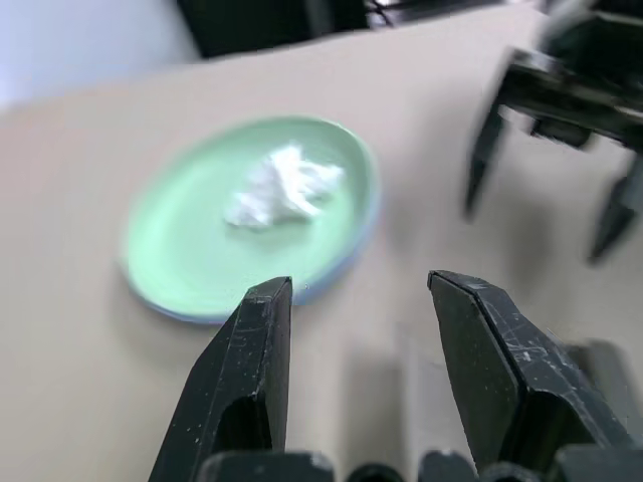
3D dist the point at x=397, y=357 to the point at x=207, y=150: 25.2 cm
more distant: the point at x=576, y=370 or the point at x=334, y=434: The point at x=334, y=434
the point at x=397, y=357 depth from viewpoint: 21.6 cm
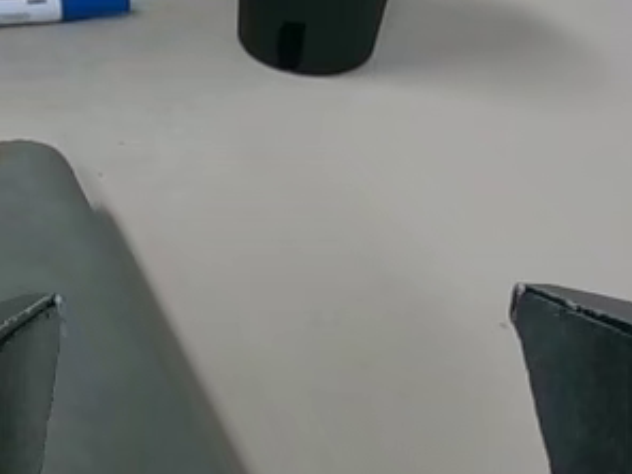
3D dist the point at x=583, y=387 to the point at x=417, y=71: 28.4 cm
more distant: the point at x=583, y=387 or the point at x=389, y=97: The point at x=389, y=97
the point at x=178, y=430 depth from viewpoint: 17.0 cm
